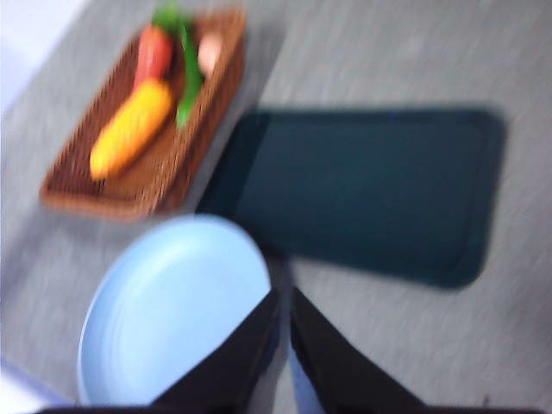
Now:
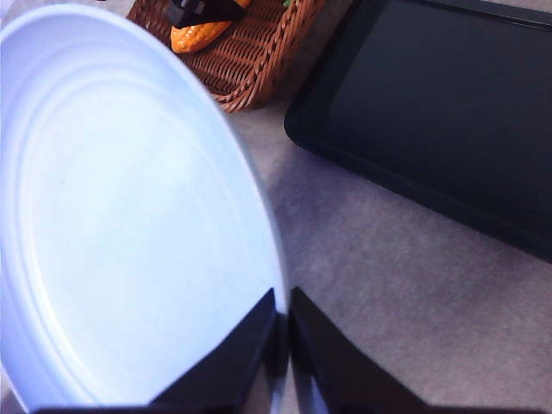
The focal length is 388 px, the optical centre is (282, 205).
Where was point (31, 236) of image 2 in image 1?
out of view
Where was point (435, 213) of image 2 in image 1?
[322, 266]
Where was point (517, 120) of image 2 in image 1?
[367, 181]
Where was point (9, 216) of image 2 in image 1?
out of view
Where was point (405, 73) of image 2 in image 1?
[283, 164]
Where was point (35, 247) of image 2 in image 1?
out of view
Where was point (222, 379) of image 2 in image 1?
on the gripper
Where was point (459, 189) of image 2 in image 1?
[335, 243]
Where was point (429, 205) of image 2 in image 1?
[316, 261]
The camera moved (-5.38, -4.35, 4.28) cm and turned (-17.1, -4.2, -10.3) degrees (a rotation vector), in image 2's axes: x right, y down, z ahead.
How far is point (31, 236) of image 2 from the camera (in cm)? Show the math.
Match in image 1: out of view, so can't triangulate
Depth by eye ≈ 19.5 cm
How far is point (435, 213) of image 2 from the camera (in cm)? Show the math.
Match in image 1: (322, 266)
Lens distortion: small
With the camera's turn undone = (322, 266) rotated by (17.1, 4.2, 10.3) degrees = (350, 159)
Parallax in x = 350 − 435 = -85 px
Pixels from centre = 350 − 282 = 68 px
Depth = (focal length × move right − pixels from centre × move ahead) / parallax = (388 × (-5.38) − 68 × 4.28) / (-85) = (-2087.44 − 291.04) / (-85) = -2378.48 / (-85) = 28.0 cm
